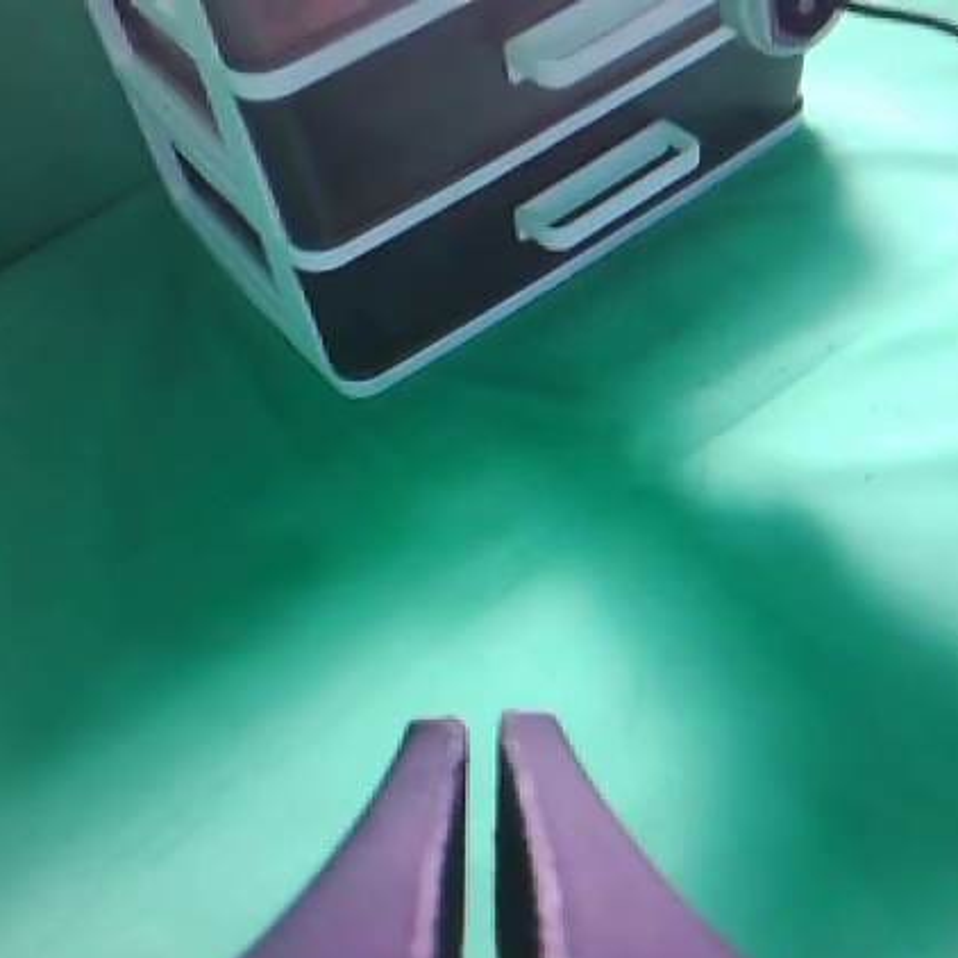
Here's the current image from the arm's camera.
**Find the true width of the white handle @ <548, 221>.**
34 mm

**I'm curious how long the white handle @ <548, 221> is.**
108 mm

